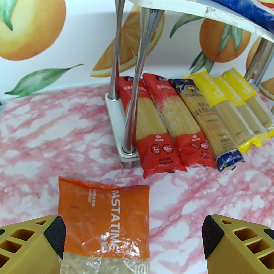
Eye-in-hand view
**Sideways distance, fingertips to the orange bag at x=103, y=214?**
4.0 centimetres to the left.

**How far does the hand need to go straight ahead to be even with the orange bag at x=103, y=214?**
14.2 centimetres.

